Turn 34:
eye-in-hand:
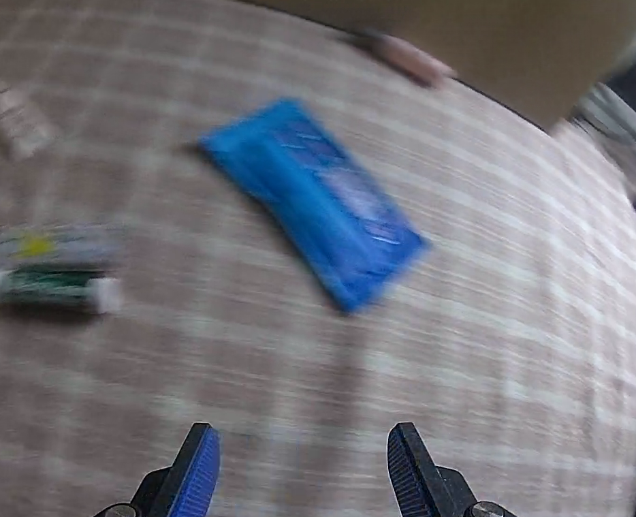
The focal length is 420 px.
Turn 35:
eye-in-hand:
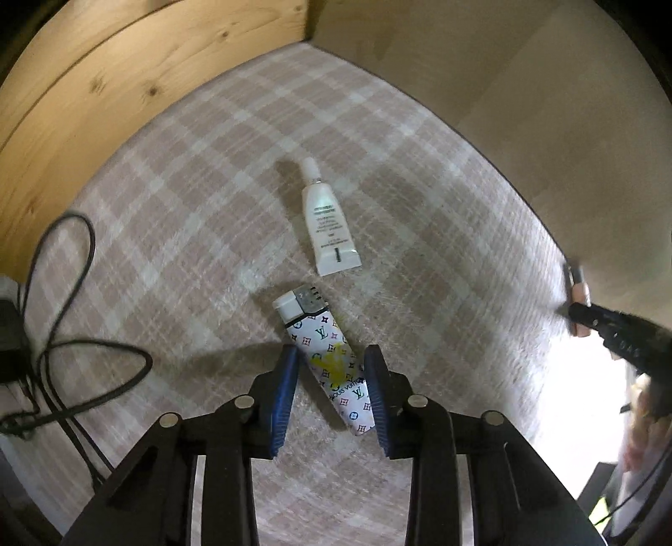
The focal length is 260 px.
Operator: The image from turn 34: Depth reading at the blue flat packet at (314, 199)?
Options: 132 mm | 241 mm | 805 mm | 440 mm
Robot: 241 mm
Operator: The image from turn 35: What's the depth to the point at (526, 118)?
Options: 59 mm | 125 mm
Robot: 125 mm
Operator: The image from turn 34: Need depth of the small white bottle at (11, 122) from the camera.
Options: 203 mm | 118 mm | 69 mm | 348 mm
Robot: 203 mm
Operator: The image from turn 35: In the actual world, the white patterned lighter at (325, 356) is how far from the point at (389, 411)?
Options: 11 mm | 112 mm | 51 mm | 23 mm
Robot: 51 mm
